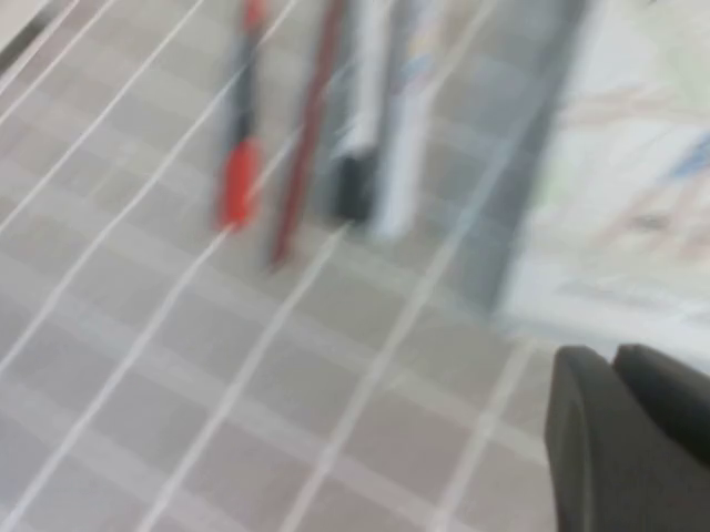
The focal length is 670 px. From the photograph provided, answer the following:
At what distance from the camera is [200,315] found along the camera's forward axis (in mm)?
293

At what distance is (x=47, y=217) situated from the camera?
0.324 metres

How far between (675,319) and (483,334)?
0.072 metres

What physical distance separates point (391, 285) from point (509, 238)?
0.187 feet

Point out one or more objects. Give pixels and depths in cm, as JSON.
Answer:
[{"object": "map-cover book", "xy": [621, 166], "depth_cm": 27.3}, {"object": "black-tipped marker", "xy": [357, 145], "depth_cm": 32.8}, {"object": "red pencil", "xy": [305, 133], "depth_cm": 33.5}, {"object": "red-capped pen", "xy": [239, 166], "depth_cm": 32.5}, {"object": "white marker", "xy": [409, 133], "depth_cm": 33.2}, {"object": "grey checked cloth", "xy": [223, 421], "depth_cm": 26.9}]

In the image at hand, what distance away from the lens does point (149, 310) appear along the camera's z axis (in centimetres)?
29.6

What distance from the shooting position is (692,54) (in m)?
0.296

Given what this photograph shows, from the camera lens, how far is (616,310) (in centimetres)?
26.3

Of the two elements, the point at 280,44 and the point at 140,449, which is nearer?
the point at 140,449

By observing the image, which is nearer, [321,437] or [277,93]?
[321,437]

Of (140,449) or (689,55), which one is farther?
(689,55)

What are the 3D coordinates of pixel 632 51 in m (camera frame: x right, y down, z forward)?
(0.127, -0.099, 0.300)

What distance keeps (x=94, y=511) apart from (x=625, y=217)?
0.232 meters

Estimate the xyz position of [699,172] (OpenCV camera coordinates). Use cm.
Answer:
(14.1, -4.0, 26.9)

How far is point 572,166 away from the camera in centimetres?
27.4

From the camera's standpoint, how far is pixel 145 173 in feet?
1.089

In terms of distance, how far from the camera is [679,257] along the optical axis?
0.829 feet

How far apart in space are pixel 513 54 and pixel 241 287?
0.186 m
